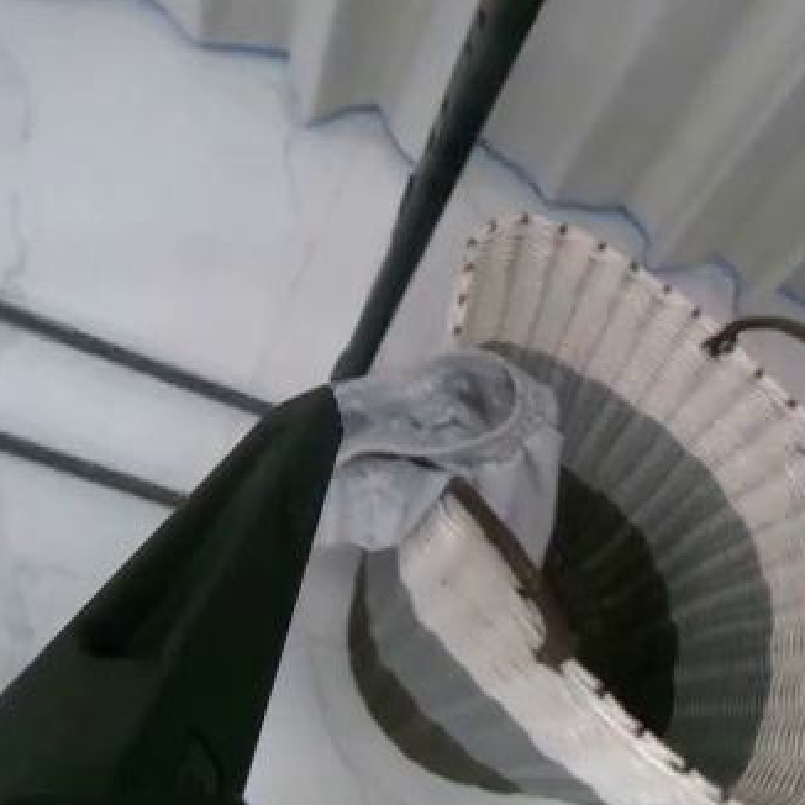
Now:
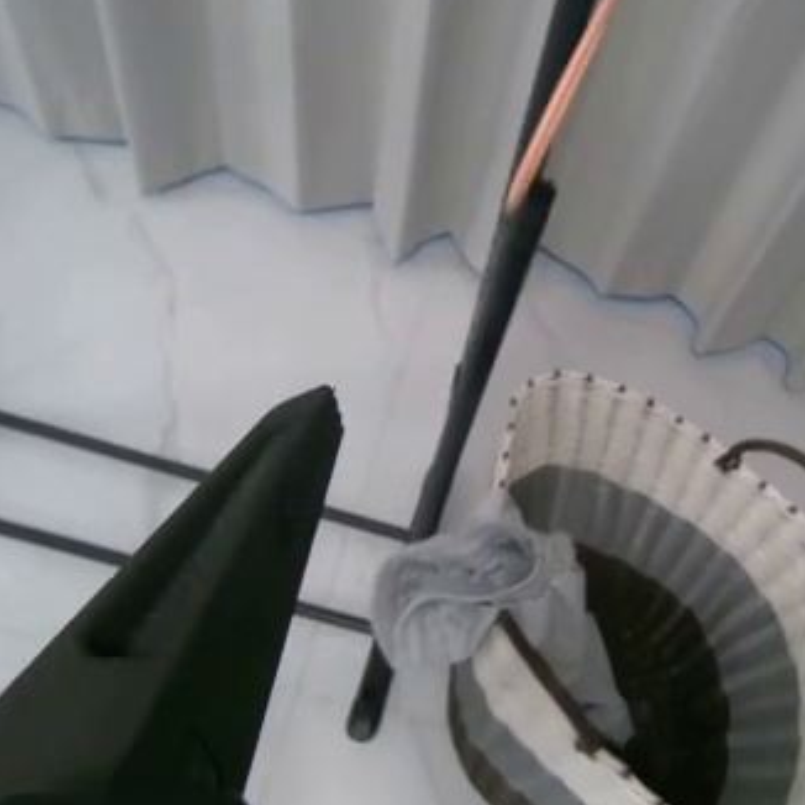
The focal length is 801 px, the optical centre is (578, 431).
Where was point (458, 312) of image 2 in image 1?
[383, 188]
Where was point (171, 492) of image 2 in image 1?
[10, 348]
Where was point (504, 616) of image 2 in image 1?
[457, 484]
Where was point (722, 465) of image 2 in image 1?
[711, 347]
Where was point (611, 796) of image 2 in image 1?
[570, 721]
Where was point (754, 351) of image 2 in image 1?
[705, 273]
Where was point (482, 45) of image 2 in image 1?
out of view
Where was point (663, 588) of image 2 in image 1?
[609, 504]
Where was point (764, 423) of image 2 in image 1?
hidden
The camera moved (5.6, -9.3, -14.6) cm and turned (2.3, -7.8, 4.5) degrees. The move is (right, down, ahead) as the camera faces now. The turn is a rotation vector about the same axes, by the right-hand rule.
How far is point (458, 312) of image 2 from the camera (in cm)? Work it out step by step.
Match in image 1: (383, 188)
Lens distortion: small
Without the rotation = (383, 188) rotated by (-2.3, 7.8, -4.5) degrees = (480, 239)
Parallax in y = 239 - 312 = -73 px
Pixels from centre = 239 - 431 = -192 px
Depth = (focal length * move down - pixels from centre * move ahead) / parallax = (801 * (-9.3) - (-192) * (-14.6)) / (-73) = (-7449.3 - 2803.2) / (-73) = -10252.5 / (-73) = 140.4 cm
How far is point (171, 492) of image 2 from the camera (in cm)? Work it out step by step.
Match in image 1: (10, 348)
Lens distortion: small
Without the rotation = (10, 348) rotated by (-2.3, 7.8, -4.5) degrees = (158, 423)
Parallax in y = 423 - 492 = -69 px
Pixels from centre = 423 - 431 = -8 px
Depth = (focal length * move down - pixels from centre * move ahead) / parallax = (801 * (-9.3) - (-8) * (-14.6)) / (-69) = (-7449.3 - 116.8) / (-69) = -7566.1 / (-69) = 109.7 cm
